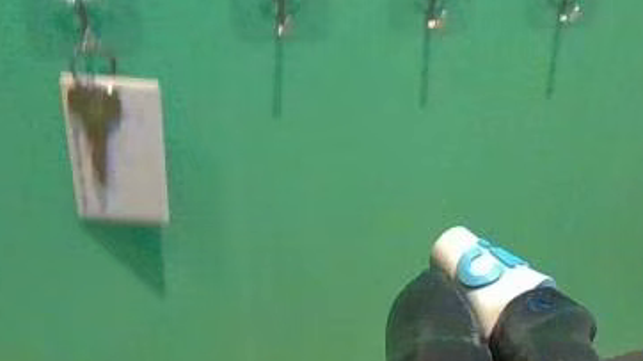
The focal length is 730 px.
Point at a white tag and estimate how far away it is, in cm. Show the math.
Position in the image: (114, 148)
Edge pixels: (68, 152), (163, 146)
Size in pixels = √((163 - 68)² + (152 - 146)²) = 95 px
Physical size ≈ 4.8 cm
Depth = focal length · physical size / size in pixels = 730 · 4.8 / 95 = 36.9 cm
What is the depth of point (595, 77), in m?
0.499
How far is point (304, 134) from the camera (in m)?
0.428
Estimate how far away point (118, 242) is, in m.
0.411
